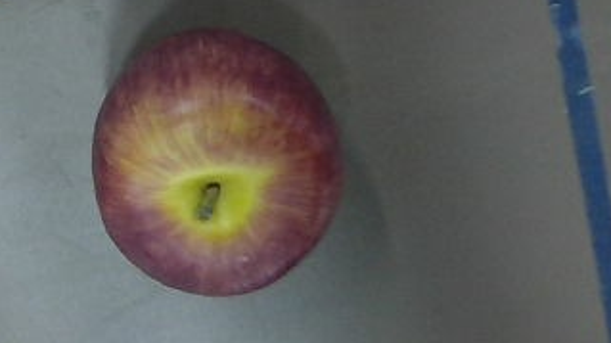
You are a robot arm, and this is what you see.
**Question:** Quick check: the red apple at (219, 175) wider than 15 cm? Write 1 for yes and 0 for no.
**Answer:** 0

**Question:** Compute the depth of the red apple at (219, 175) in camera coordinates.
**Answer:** Somewhere near 24.9 cm.

